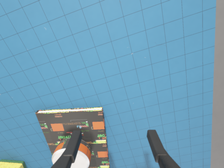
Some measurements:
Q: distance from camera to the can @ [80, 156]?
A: 24 centimetres
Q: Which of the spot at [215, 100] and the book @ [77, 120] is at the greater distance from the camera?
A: the spot at [215, 100]
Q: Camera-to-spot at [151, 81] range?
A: 22 centimetres
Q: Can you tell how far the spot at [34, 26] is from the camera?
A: 19 centimetres
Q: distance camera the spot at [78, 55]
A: 20 centimetres
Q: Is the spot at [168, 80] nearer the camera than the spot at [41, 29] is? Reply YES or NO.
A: NO
